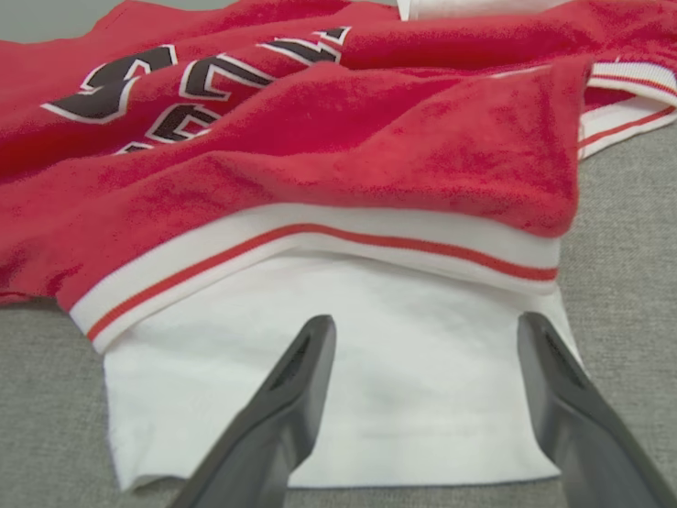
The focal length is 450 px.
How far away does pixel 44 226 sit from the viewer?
17.5cm

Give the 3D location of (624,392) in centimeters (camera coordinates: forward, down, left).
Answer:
(10.6, 3.6, -7.3)

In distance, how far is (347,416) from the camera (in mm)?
121

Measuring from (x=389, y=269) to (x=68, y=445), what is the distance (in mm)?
101

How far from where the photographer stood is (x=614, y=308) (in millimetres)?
120

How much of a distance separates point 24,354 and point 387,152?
132 millimetres

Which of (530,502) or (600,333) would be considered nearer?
(530,502)

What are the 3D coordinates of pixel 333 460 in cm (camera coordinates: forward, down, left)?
(11.7, 5.2, 0.1)

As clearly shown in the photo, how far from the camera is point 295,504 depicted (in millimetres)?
112

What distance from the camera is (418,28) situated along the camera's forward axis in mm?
195

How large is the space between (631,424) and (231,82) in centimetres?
19.3

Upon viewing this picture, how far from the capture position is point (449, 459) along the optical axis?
4.30 inches

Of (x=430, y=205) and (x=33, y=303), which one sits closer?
(x=430, y=205)

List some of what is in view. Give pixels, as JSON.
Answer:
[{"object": "jersey", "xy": [275, 149]}]

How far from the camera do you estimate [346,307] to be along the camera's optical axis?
0.134 m

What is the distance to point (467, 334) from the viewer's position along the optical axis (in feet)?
0.401

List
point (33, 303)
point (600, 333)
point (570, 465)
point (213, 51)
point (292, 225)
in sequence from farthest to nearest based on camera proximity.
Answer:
1. point (213, 51)
2. point (33, 303)
3. point (292, 225)
4. point (600, 333)
5. point (570, 465)

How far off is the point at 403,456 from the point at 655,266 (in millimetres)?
94
